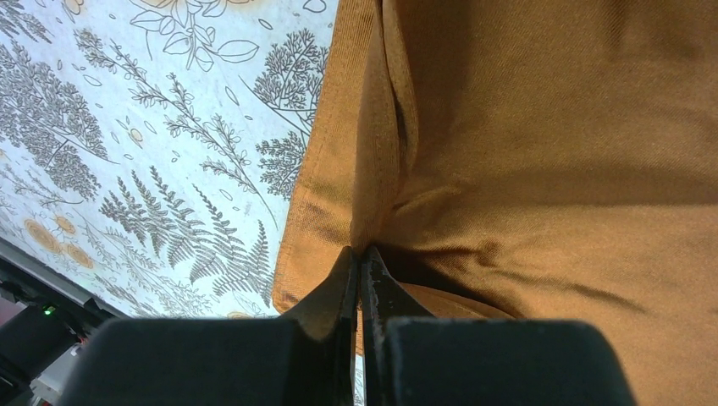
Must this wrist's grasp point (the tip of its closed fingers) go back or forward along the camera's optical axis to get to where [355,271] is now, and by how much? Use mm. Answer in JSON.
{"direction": "back", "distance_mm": 36}

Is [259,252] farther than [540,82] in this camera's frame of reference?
Yes

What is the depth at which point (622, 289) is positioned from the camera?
0.14 m

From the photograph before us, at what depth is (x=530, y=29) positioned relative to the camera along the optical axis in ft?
0.33

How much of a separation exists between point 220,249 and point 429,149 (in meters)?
0.16

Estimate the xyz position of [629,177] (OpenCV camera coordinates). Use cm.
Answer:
(8.5, -1.0, 11.5)

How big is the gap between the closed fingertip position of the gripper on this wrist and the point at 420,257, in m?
0.03

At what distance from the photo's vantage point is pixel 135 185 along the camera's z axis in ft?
0.74

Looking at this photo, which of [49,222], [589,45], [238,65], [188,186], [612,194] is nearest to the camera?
[589,45]

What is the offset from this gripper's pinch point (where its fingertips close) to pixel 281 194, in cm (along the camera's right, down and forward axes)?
(-3.9, -2.5, 3.1)

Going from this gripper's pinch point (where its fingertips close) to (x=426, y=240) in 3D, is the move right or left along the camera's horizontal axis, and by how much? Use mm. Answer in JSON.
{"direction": "right", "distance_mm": 27}

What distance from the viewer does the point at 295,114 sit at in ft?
0.50

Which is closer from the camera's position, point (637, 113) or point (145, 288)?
point (637, 113)

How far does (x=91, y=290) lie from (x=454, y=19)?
0.41 m

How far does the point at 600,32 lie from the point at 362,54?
6.9 cm

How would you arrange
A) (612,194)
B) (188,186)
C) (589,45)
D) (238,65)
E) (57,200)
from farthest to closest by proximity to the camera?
1. (57,200)
2. (188,186)
3. (238,65)
4. (612,194)
5. (589,45)

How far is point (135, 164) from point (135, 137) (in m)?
0.02

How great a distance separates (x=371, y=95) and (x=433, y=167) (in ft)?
0.13

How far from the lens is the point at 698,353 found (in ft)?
0.47

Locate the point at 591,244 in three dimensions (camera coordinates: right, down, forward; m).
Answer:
(0.083, 0.014, 0.132)

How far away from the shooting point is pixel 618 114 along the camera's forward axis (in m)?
0.11

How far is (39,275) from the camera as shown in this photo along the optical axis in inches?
14.97

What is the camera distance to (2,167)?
276mm

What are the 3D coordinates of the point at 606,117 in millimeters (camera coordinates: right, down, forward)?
(73, -27, 108)

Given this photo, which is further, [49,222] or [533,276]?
[49,222]

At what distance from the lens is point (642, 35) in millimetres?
94

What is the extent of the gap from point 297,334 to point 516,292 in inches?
5.71
